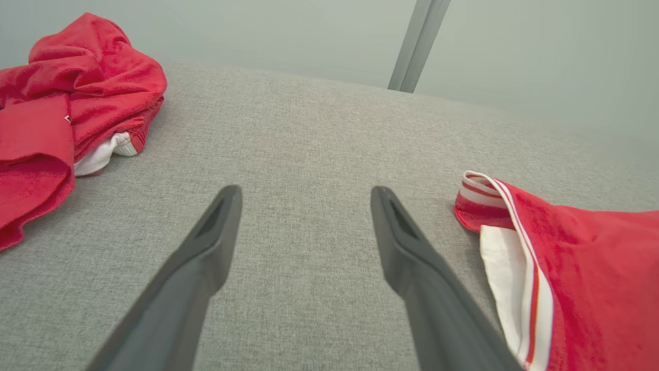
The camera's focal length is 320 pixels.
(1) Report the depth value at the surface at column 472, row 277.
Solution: 8.5 inches.
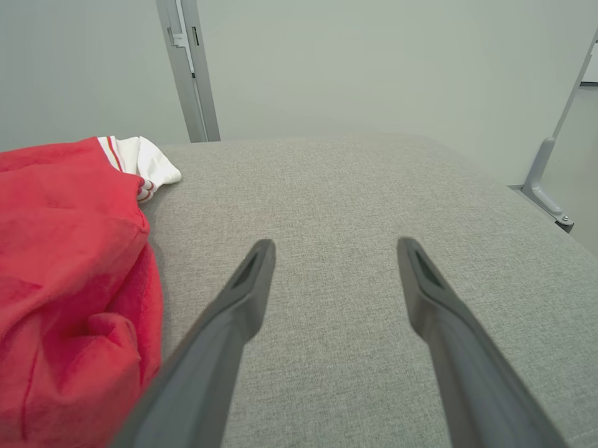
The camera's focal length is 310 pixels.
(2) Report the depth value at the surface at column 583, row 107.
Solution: 99.2 inches.
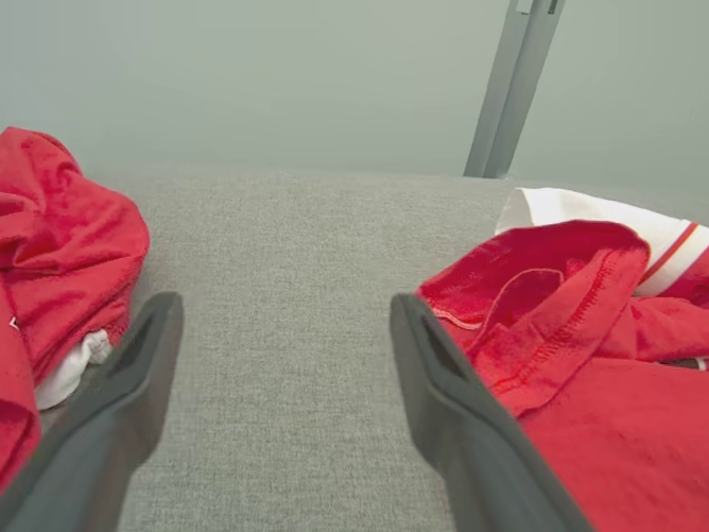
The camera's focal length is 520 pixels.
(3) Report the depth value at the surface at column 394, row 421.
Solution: 8.8 inches.
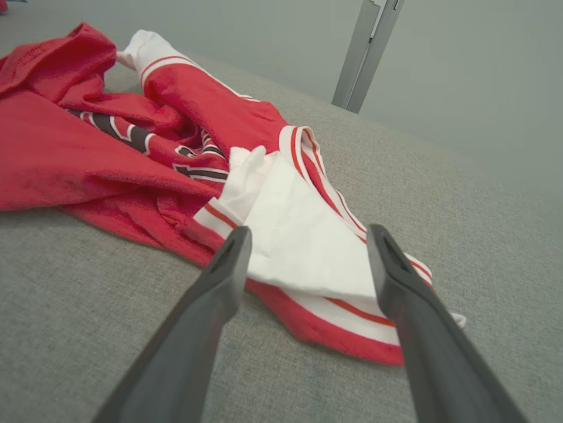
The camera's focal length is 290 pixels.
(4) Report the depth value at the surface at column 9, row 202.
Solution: 6.4 inches.
